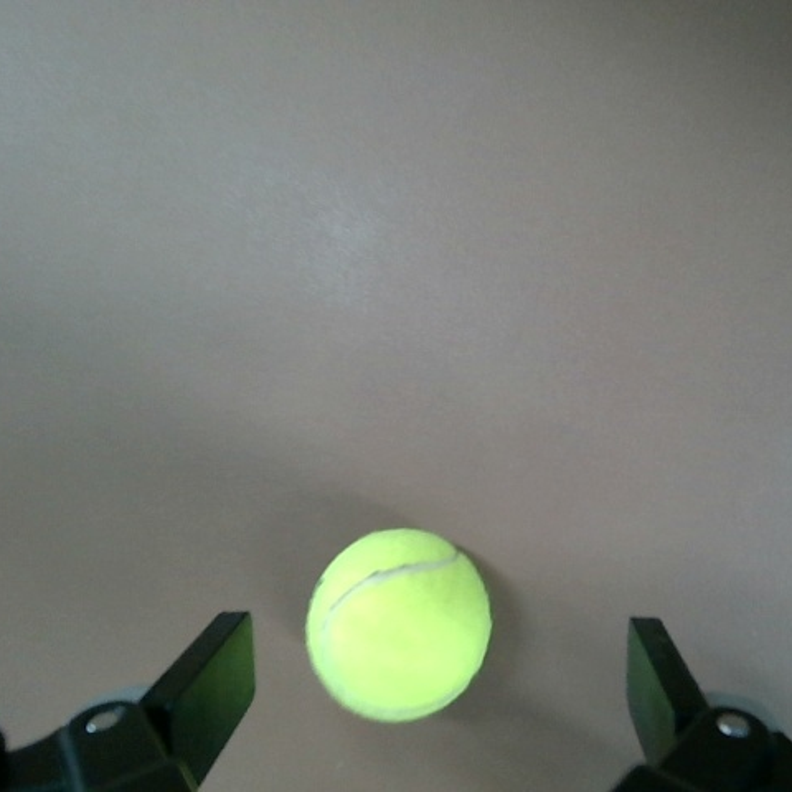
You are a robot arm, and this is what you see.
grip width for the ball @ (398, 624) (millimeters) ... 67
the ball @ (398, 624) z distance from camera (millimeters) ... 212
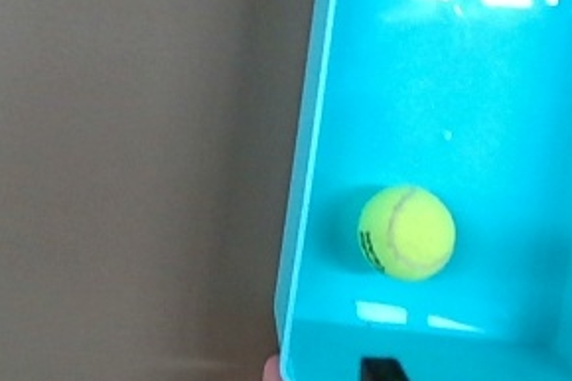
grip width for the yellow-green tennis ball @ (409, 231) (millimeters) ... 66
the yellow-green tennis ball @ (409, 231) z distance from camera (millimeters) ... 509
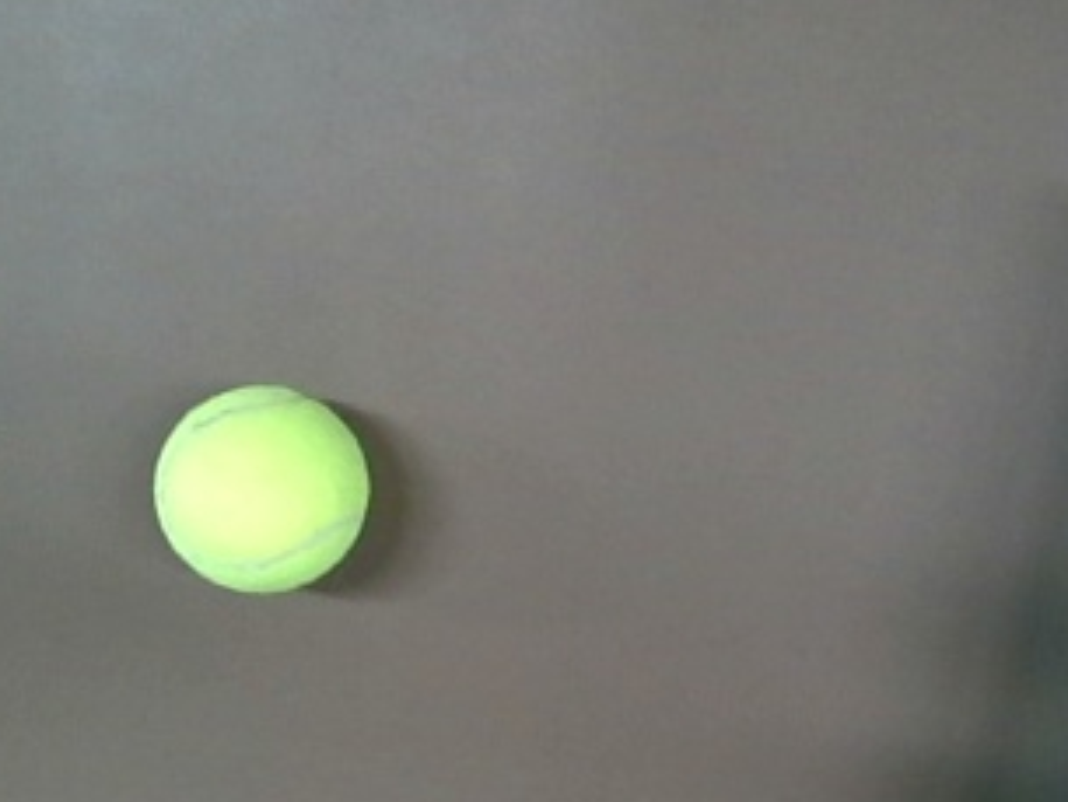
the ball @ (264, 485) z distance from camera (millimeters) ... 415
